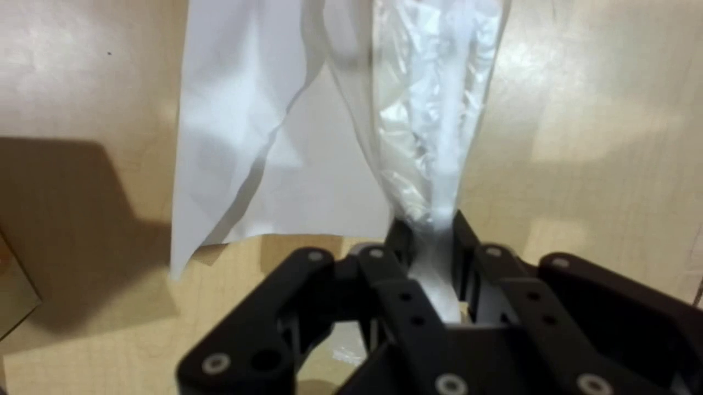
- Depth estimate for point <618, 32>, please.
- Roughly 22.4 centimetres.
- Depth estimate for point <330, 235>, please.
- Roughly 25.6 centimetres.
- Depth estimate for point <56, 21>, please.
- Roughly 20.4 centimetres.
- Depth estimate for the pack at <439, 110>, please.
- Roughly 14.4 centimetres.
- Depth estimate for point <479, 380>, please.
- Roughly 7.5 centimetres.
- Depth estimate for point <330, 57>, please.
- Roughly 21.6 centimetres.
